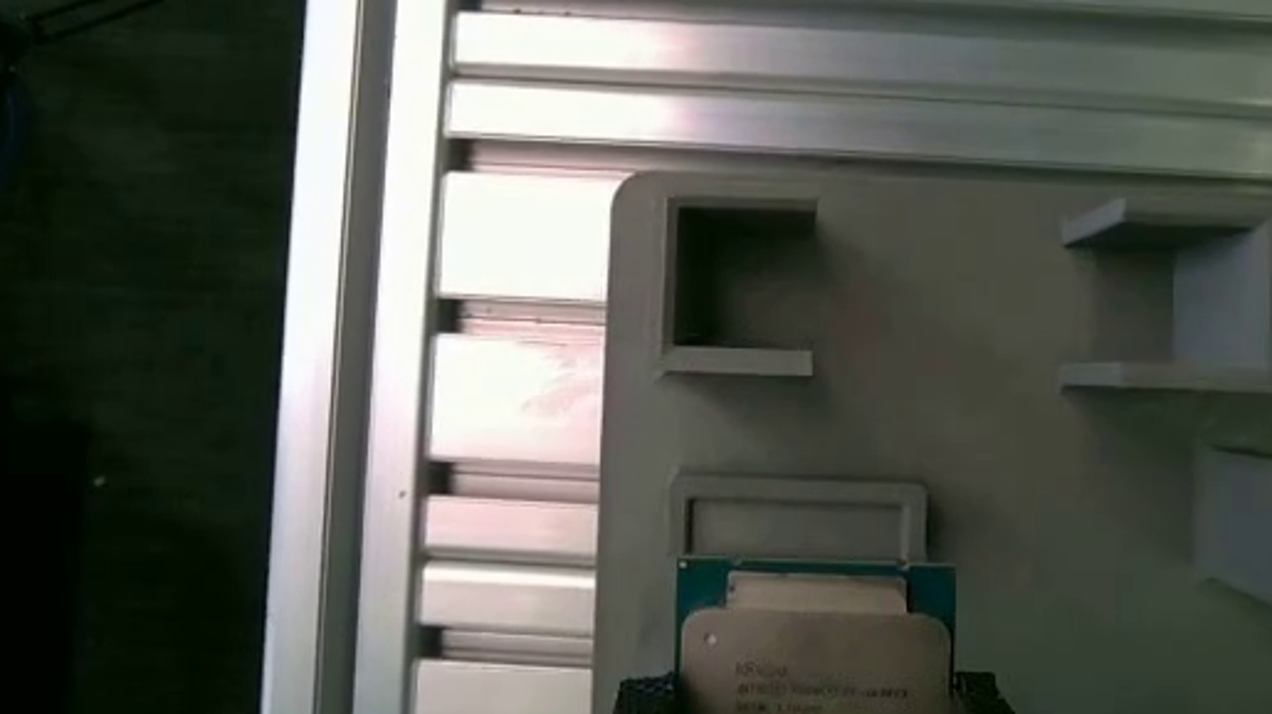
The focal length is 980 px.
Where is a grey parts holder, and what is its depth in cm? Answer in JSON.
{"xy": [1189, 268], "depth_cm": 22.4}
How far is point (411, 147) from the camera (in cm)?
24.2
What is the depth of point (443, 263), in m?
0.241
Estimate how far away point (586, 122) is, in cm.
24.3
